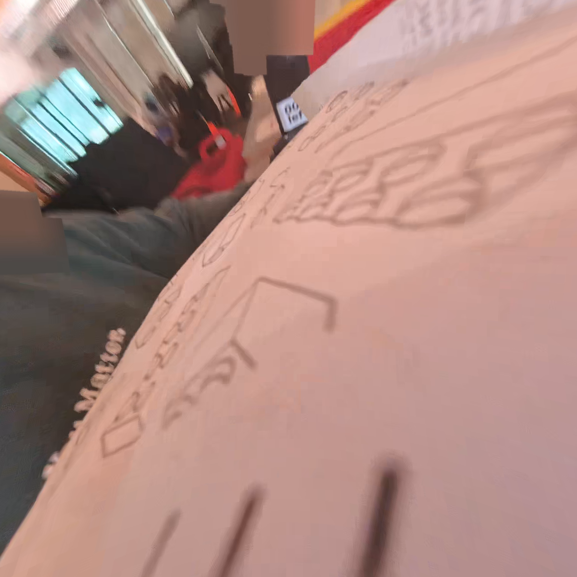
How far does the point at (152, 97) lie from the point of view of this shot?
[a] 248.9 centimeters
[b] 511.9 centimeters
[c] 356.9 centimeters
[c]
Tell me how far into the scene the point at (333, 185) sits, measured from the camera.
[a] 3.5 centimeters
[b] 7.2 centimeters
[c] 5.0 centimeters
[b]
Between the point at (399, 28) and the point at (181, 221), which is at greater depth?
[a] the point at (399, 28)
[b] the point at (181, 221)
[b]
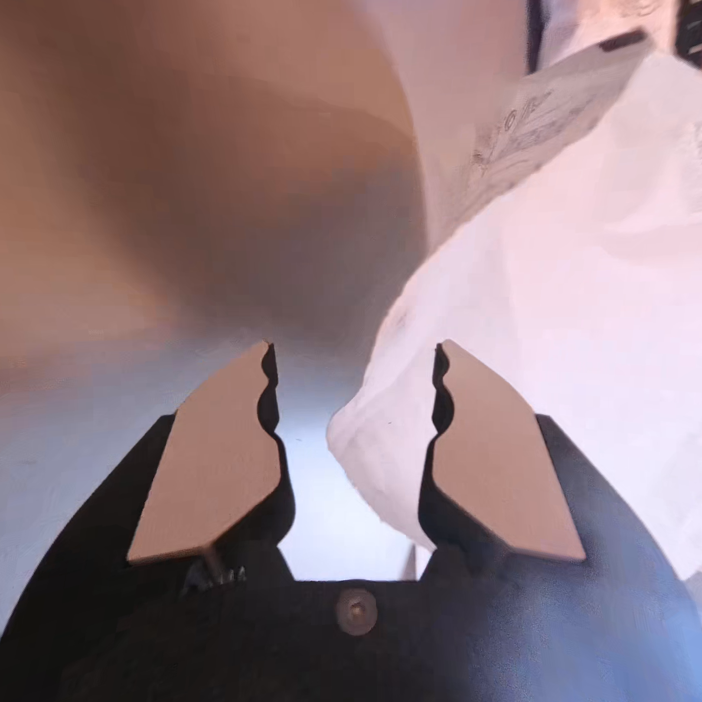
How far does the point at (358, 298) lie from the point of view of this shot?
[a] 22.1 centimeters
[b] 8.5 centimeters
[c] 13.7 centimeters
[a]
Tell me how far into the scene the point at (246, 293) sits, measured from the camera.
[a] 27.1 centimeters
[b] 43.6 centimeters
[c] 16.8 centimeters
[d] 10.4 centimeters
[c]
